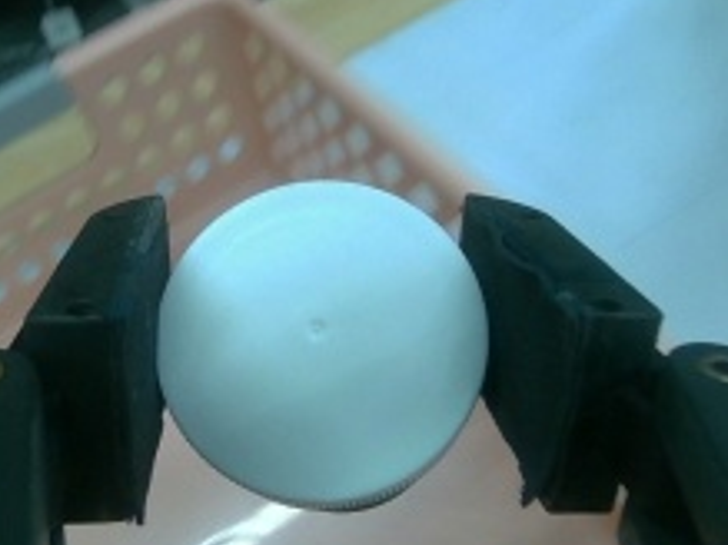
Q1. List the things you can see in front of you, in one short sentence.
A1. I can see a round white lid, two black gripper fingers, a pink basket with holes and a pale surface behind it.

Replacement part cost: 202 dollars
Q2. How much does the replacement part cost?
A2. 202 dollars

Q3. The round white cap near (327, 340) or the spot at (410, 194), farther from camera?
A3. Looks like the spot at (410, 194).

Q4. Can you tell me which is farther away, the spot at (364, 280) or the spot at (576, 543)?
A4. The more distant is the spot at (576, 543).

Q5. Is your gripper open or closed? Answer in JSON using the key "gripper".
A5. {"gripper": "closed on an object"}

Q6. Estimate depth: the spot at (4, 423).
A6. 0.065 m or so.

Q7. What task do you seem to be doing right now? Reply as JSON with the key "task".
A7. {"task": "holding a round white-lidded object over a pink basket, either picking it up or putting it in"}

